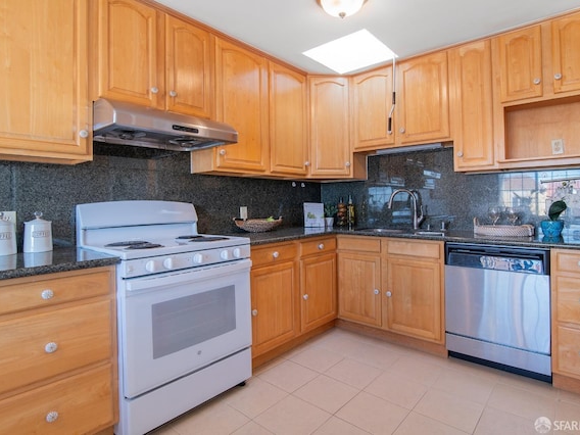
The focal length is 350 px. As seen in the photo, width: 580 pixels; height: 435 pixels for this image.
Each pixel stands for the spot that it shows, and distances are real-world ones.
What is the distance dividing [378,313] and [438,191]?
3.94ft

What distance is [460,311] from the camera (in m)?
2.49

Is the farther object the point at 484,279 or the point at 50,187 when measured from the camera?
the point at 484,279

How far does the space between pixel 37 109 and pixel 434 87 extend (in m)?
2.72

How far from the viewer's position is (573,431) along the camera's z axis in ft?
5.79

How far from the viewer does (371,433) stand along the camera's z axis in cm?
176

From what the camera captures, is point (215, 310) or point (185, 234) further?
point (185, 234)

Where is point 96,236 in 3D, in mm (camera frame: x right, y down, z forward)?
(-1145, 112, 2023)

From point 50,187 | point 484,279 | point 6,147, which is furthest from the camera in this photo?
point 484,279

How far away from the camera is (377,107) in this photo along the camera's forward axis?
3.13m

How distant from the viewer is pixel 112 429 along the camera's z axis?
1.67 meters

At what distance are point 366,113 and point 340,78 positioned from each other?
0.42 meters

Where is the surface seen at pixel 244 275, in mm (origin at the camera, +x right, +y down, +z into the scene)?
(-285, 359, 2164)

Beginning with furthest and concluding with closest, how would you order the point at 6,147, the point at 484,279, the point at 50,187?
the point at 484,279 → the point at 50,187 → the point at 6,147

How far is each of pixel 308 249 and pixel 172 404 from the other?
145 cm

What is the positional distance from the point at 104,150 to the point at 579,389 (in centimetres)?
318

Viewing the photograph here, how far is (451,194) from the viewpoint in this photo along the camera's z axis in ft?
10.0

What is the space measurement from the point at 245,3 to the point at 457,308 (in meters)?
2.44

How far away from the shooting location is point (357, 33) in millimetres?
2499

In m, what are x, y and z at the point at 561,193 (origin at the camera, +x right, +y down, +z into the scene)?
(1.95, -0.17, 2.60)

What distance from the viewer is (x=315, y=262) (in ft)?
9.35

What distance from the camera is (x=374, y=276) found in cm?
289

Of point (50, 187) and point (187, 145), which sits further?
point (187, 145)
